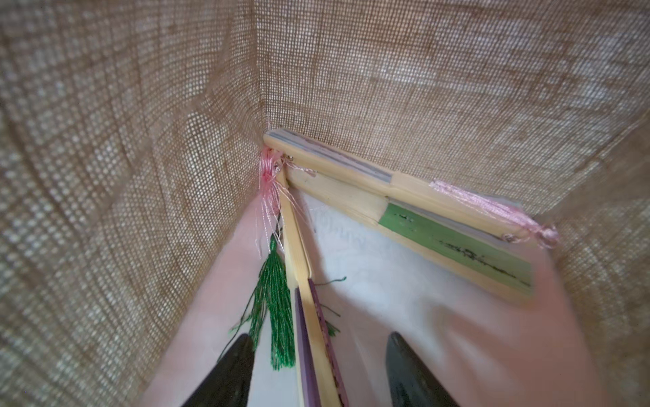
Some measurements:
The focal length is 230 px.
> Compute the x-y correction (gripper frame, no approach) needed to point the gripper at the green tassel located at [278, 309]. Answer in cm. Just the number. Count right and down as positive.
[-3, 4]
